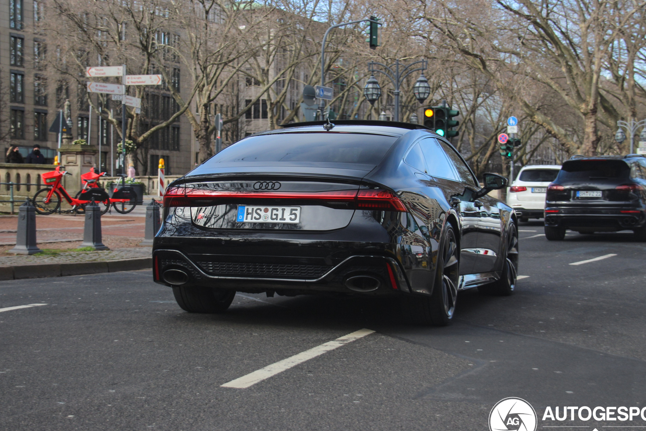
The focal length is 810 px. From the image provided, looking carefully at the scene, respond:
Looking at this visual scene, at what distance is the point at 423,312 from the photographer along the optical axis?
5.70 metres

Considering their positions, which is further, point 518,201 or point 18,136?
point 18,136

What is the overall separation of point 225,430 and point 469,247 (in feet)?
11.9

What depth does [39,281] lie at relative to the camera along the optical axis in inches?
347

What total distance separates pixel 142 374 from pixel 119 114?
191 feet

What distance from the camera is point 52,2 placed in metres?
38.5

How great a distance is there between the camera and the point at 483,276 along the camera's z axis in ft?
23.2

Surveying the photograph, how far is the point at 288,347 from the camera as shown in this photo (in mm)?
5009

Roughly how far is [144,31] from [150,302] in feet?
115

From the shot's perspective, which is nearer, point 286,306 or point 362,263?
point 362,263

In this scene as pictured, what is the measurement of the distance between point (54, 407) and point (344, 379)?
1.45 metres

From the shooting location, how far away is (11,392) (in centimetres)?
386

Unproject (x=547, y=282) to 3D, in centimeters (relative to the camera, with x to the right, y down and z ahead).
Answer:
(256, 76, 929)

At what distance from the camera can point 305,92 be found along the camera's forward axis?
2008 centimetres

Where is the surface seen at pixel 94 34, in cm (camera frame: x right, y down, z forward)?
(-1132, -897, 3989)

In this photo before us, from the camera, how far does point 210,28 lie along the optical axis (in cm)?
3868

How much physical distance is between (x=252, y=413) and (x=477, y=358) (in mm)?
1751

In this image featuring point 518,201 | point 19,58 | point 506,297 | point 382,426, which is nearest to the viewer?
point 382,426

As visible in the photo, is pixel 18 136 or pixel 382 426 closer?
pixel 382 426

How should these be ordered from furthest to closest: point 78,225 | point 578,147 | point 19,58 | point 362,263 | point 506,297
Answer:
1. point 19,58
2. point 578,147
3. point 78,225
4. point 506,297
5. point 362,263

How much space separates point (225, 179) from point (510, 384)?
2.26 metres

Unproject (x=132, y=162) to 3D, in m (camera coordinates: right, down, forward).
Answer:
(-10.75, -3.02, 45.55)

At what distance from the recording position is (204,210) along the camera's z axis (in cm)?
540
